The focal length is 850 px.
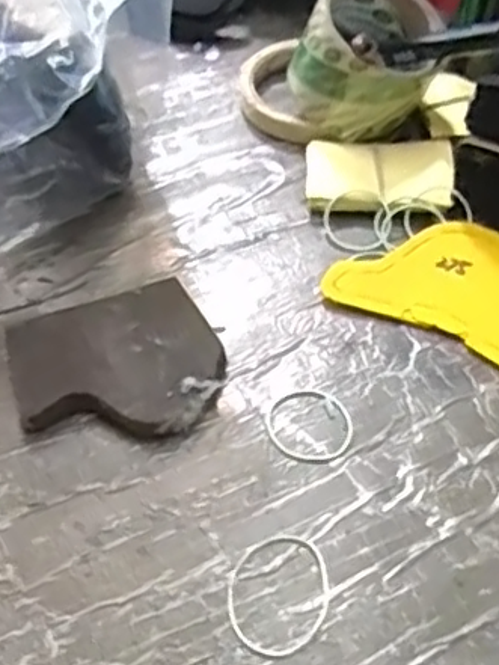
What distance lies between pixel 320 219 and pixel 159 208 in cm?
10.2

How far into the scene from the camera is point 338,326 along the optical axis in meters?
0.490

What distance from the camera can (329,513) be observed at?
1.352 feet

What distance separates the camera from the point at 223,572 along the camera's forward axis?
39.4 centimetres

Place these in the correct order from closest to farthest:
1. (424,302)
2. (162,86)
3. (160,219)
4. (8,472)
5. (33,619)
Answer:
(33,619)
(8,472)
(424,302)
(160,219)
(162,86)

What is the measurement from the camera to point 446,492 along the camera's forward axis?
1.374ft

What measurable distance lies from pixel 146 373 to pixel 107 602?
0.123 m

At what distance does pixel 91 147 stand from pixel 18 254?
7.7cm

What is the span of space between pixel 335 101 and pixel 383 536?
289 millimetres

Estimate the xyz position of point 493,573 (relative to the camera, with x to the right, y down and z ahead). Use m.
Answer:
(0.117, 0.115, 0.390)

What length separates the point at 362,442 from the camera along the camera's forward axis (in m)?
0.439

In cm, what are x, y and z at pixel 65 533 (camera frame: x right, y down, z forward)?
(-8.9, 9.8, 41.0)

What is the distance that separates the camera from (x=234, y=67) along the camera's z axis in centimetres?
63.8

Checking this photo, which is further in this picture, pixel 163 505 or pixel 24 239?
pixel 24 239

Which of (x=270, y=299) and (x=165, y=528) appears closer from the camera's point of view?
(x=165, y=528)

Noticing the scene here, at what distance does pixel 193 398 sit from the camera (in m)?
0.440

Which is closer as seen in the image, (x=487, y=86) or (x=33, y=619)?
(x=33, y=619)

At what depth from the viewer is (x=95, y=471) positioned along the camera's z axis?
0.429 metres

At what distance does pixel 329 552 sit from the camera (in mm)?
398

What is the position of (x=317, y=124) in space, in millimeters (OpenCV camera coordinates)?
(46, -136, 575)

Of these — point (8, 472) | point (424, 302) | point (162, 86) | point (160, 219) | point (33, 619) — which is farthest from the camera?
point (162, 86)

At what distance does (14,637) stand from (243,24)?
0.491 m

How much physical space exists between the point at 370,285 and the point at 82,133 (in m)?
0.192
